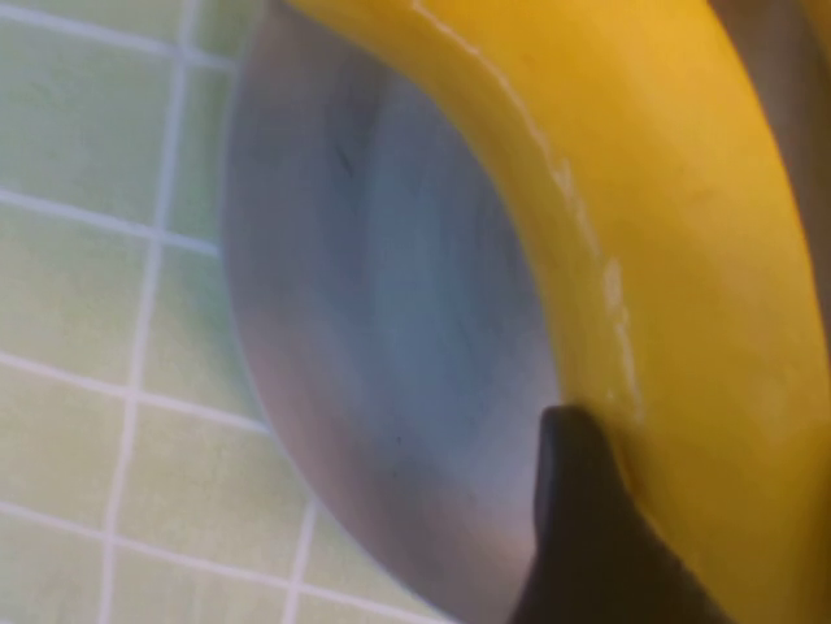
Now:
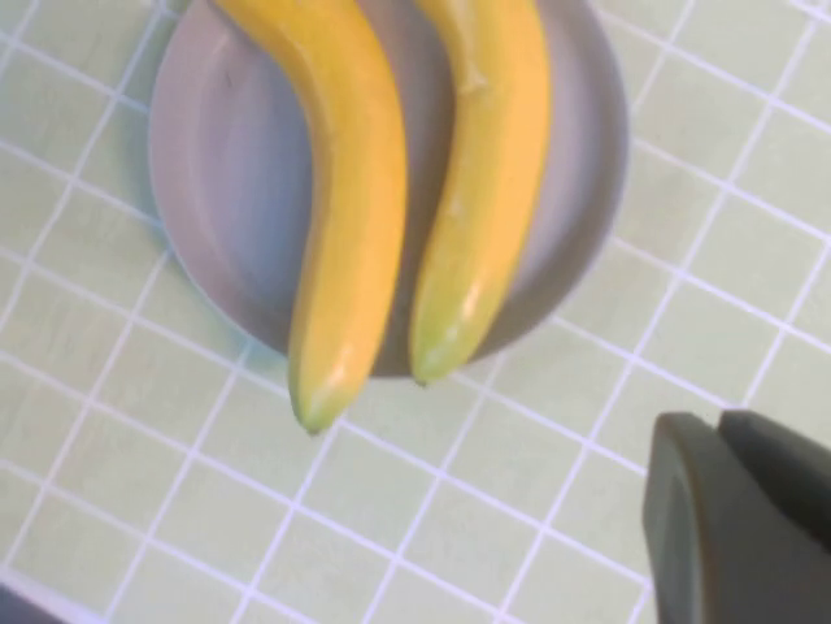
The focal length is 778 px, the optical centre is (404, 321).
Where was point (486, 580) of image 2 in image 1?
out of view
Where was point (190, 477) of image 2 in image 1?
out of view
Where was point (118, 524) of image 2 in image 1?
out of view
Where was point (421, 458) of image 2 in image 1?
out of view
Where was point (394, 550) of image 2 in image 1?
out of view
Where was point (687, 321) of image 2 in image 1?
out of view
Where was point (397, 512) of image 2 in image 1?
out of view
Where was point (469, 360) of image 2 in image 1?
out of view
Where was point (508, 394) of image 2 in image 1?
out of view
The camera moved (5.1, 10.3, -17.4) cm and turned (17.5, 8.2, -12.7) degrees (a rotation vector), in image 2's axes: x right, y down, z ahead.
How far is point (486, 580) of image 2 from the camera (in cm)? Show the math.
In image 1: out of view, so can't triangulate
Depth by eye ≈ 35.0 cm
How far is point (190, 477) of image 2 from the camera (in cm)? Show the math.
In image 1: out of view, so can't triangulate
Depth by eye ≈ 34.8 cm
